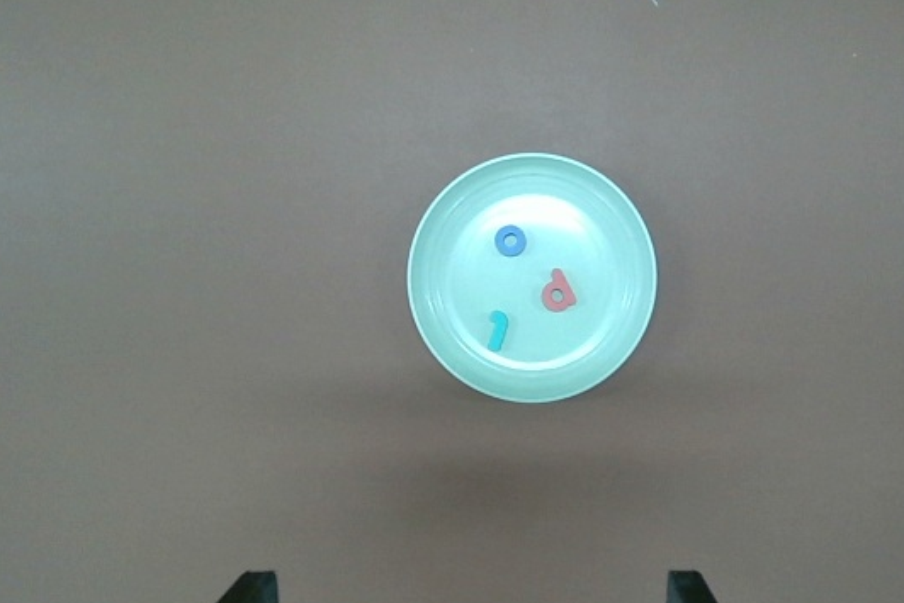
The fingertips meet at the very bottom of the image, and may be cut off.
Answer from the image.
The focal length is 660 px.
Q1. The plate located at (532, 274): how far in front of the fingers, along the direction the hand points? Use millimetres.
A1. About 386 millimetres along the axis.

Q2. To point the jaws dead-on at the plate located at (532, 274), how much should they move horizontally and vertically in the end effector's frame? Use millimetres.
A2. Move 23 millimetres to the right and 80 millimetres up.

